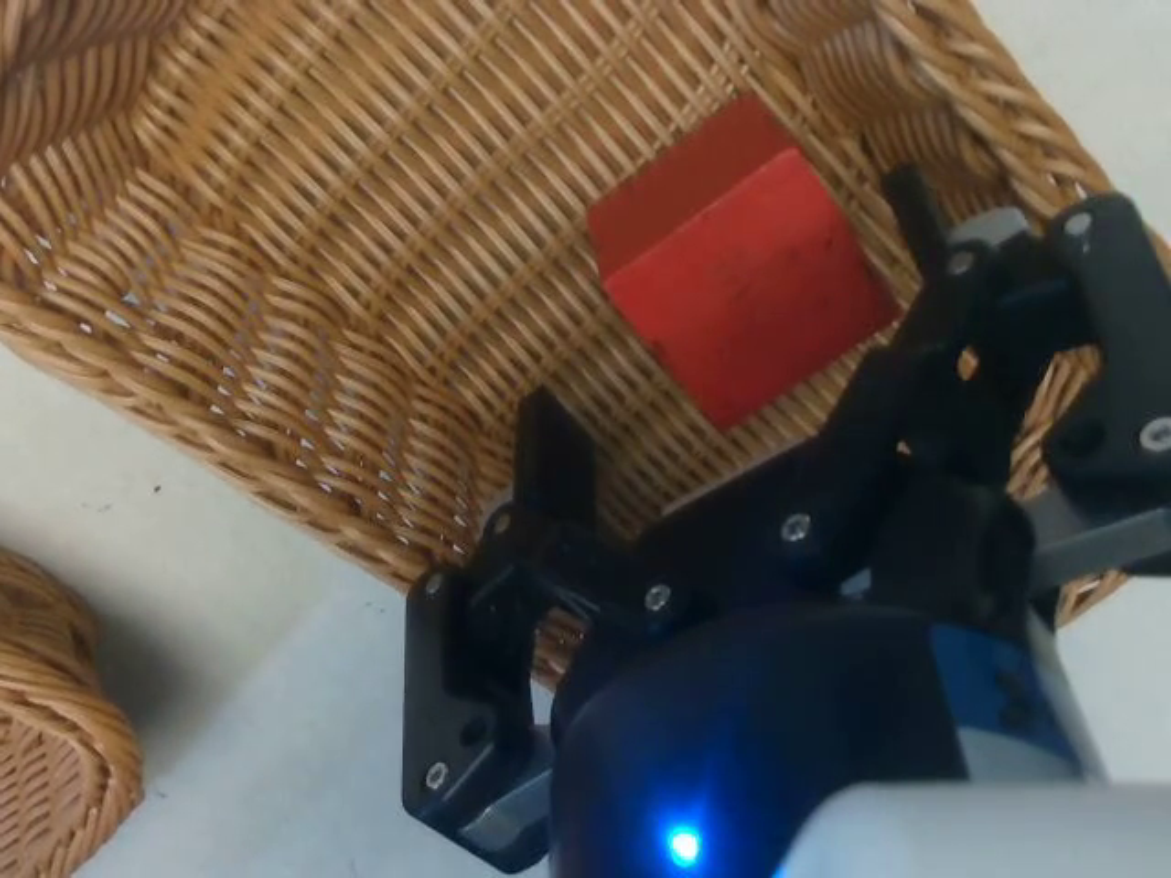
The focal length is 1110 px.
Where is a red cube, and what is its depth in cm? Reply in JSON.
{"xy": [729, 256], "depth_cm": 24.0}
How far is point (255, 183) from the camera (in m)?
0.282
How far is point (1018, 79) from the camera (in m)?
0.232
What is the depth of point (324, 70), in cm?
26.9
